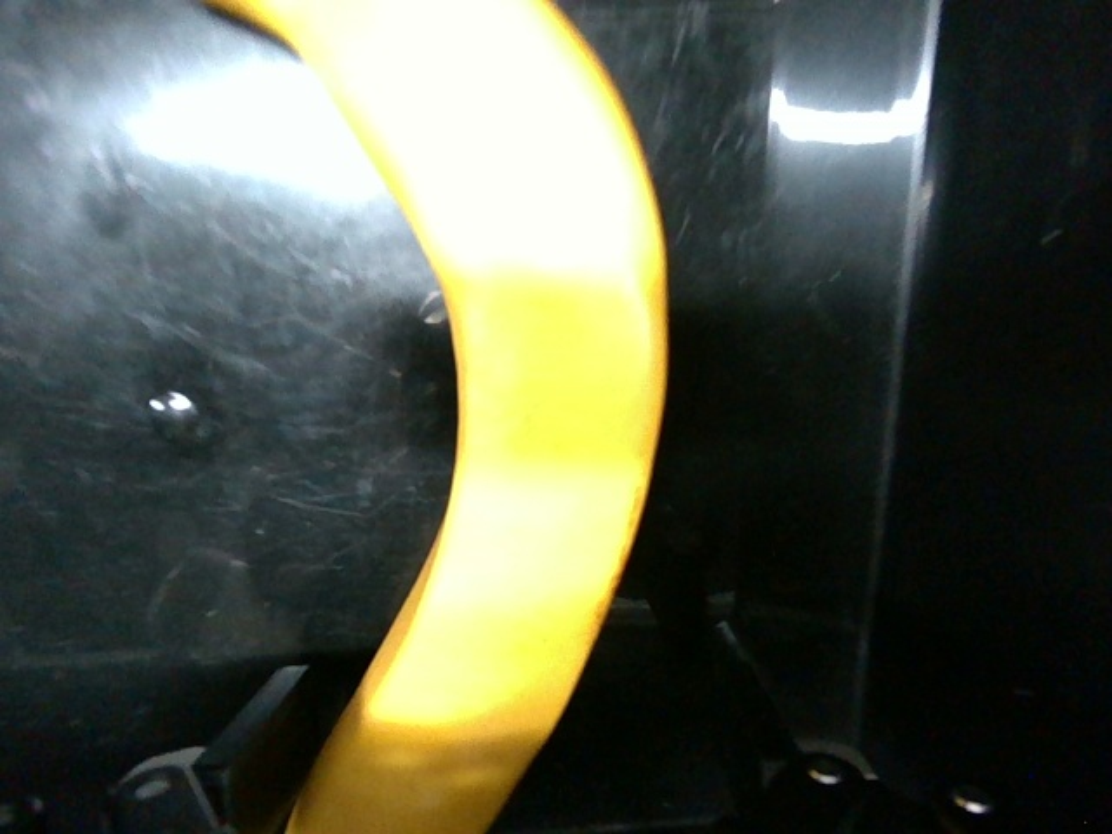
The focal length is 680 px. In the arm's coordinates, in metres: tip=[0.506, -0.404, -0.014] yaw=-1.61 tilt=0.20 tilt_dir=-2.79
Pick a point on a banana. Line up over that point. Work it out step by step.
Banana: pixel (489, 117)
Going straight down, the gripper lands at: (519, 679)
Error right in the image ≈ 0.000 m
Error up in the image ≈ 0.121 m
Image right, in the arm's axes = (cos(yaw), sin(yaw)) = (cos(-1.61), sin(-1.61)) = (-0.039, -0.999)
Image up, in the arm's axes = (-sin(yaw), cos(yaw)) = (0.999, -0.039)
Move = error right × image right + error up × image up = 0.000 × (-0.039, -0.999) + 0.121 × (0.999, -0.039) = (0.121, -0.005) m
Target = tip + move = (0.506, -0.404) + (0.121, -0.005) = (0.627, -0.409) m
Distance to move = √(0.121² + (-0.005)²) = 0.121 m
Lined up before moving (within 0.02 m)? 0.121 ≥ 0.02, so no
